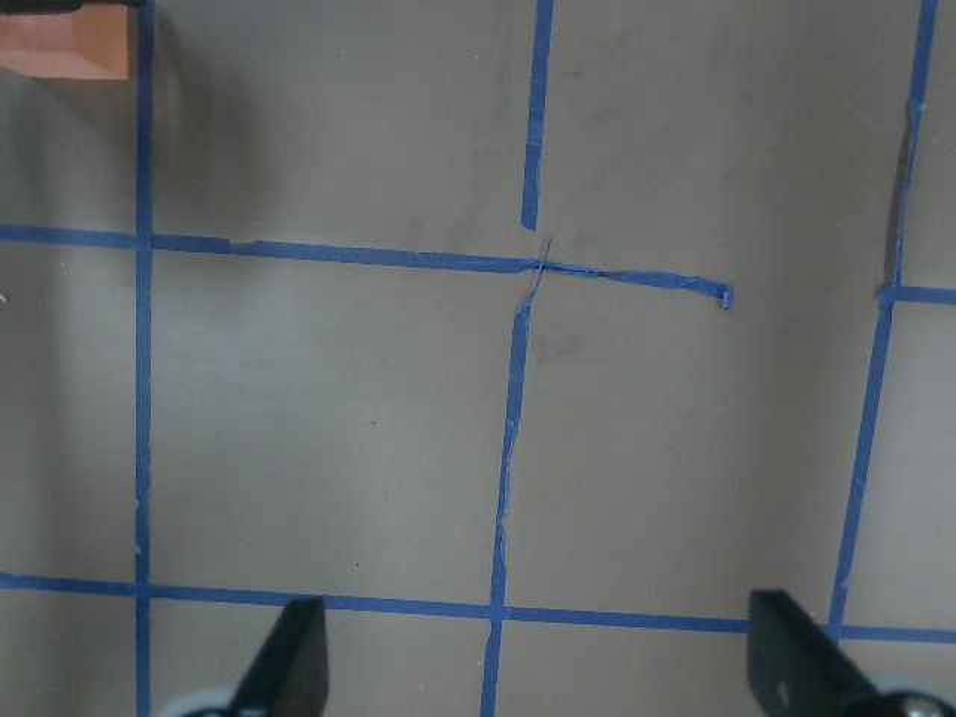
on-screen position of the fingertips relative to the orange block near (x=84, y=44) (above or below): Below.
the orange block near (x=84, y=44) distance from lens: 37.5 centimeters.
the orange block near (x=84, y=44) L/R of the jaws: Left.
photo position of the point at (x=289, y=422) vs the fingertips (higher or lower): Higher.
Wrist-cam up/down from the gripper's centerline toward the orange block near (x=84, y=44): Up.
